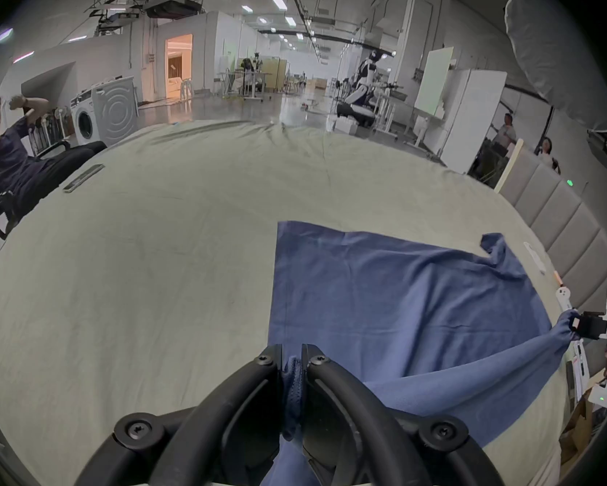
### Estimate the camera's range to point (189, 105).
Depth: 365.8 cm.

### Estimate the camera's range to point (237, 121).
Depth: 72.1 cm.

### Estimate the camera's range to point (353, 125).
Depth: 264.7 cm.

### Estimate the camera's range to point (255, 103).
Depth: 395.0 cm.

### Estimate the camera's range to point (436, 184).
Depth: 58.4 cm.

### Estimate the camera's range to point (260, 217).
Depth: 30.9 cm.

